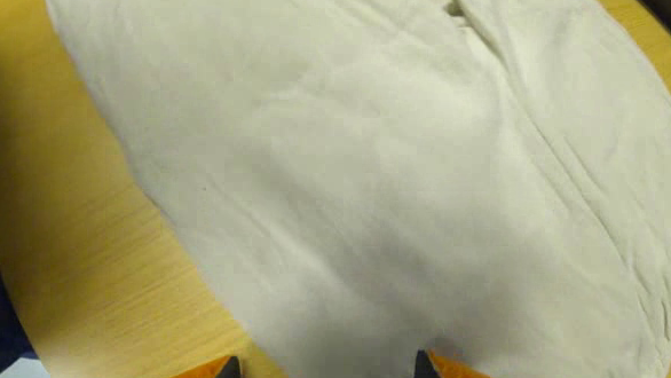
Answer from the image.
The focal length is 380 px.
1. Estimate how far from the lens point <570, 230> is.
It's 17.3cm away.
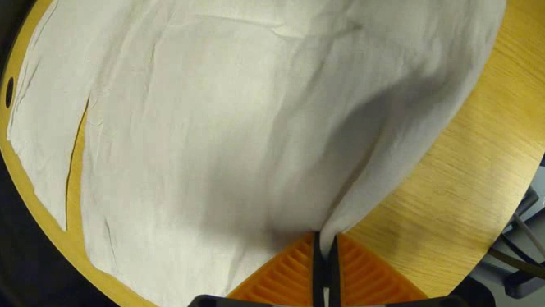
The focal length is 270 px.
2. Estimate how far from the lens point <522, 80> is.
It's 9.6cm away.
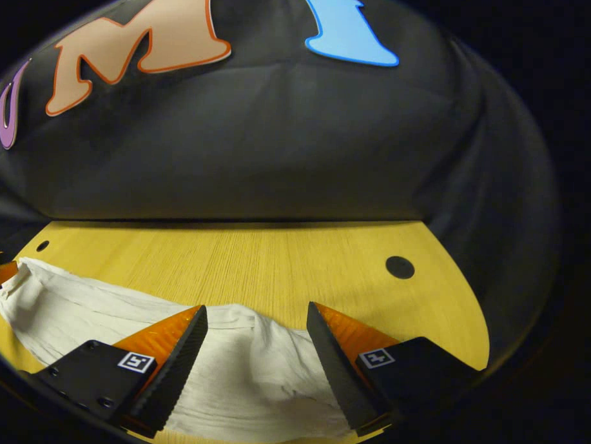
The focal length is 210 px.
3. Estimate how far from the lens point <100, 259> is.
It's 23.3cm away.
